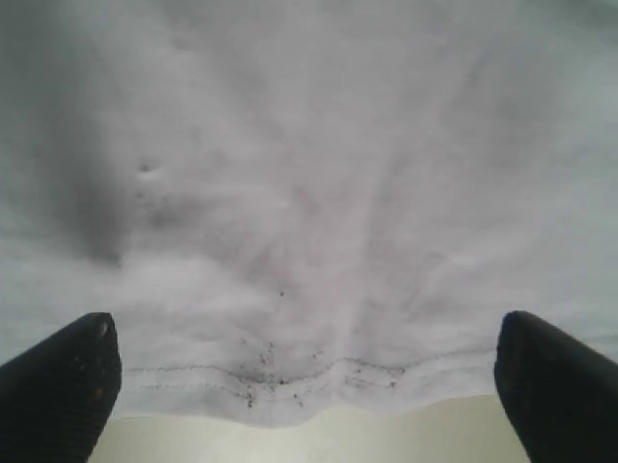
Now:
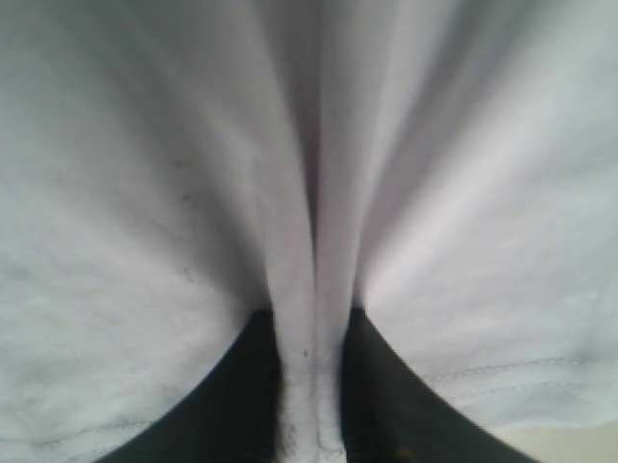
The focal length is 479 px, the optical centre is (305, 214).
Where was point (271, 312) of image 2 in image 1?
moved
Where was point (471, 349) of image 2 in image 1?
[458, 329]
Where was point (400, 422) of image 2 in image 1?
on the gripper
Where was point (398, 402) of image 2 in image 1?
on the gripper
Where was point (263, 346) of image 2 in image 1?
on the gripper
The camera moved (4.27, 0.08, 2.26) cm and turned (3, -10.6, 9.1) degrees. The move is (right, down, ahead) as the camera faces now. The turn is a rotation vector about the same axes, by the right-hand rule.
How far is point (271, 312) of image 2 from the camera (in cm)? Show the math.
In image 1: it moved, so can't triangulate
Depth ≈ 11.4 cm
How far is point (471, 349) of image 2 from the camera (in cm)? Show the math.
In image 1: (458, 329)
Lens distortion: small
Without the rotation = (458, 329) rotated by (-3, 10.6, -9.1) degrees = (586, 331)
Shift in x = 586 − 471 = 115 px
Pixels from centre = 586 − 305 = 281 px
Depth = (focal length × move right − pixels from centre × move ahead) ÷ shift = (479 × 4.27 − 281 × 2.26) ÷ 115 = (2045.33 − 635.06) ÷ 115 = 1410.27 ÷ 115 = 12.3 cm
